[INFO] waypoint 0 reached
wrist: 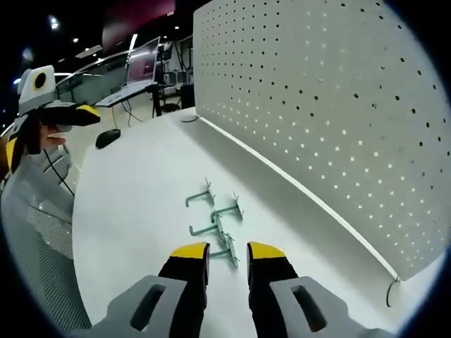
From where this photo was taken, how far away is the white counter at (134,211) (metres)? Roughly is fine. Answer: 0.19m
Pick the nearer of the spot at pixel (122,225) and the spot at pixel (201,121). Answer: the spot at pixel (122,225)
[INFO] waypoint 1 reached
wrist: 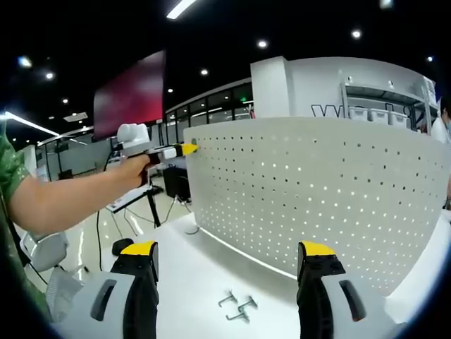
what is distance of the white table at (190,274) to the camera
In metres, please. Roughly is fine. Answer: 0.33m
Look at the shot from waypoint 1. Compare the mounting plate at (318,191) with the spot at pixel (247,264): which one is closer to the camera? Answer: the mounting plate at (318,191)
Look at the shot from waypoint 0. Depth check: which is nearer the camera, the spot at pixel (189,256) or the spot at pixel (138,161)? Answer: the spot at pixel (189,256)
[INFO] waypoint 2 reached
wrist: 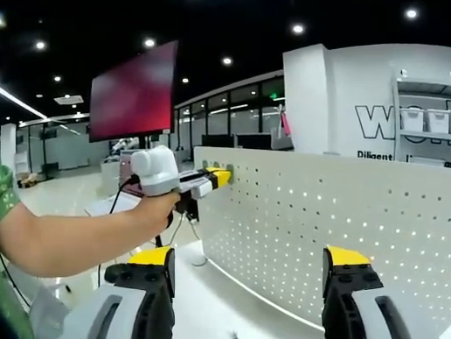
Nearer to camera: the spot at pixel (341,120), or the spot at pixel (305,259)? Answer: the spot at pixel (305,259)
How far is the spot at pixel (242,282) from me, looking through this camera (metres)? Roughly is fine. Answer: 0.44m
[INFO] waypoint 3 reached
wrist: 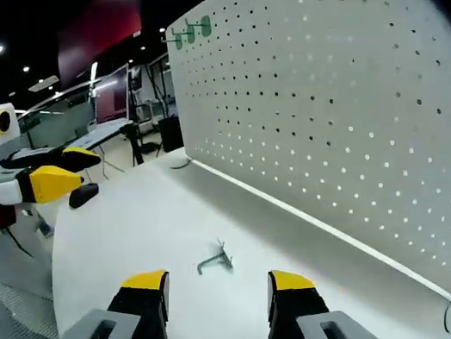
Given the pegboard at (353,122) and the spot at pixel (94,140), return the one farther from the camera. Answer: the spot at pixel (94,140)
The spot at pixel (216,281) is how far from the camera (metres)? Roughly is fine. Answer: 0.18m
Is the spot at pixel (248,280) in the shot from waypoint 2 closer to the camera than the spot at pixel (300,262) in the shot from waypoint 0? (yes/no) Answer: no
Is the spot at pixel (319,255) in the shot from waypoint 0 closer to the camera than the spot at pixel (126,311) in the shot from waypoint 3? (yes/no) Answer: no
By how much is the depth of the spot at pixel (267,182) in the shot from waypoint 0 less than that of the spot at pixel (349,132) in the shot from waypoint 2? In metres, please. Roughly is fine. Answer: 1.91m
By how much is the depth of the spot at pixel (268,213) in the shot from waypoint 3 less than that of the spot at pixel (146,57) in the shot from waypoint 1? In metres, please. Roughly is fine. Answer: 0.17m
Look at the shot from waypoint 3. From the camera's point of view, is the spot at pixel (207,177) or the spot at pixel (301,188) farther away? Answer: the spot at pixel (207,177)
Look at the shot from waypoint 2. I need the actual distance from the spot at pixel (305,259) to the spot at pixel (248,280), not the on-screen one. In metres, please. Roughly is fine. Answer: 0.21m
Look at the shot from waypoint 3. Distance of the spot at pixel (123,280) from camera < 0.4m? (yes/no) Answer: yes
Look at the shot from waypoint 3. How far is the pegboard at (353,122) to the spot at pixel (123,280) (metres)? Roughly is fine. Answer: 0.34m
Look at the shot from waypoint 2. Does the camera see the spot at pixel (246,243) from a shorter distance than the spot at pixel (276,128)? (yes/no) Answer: yes
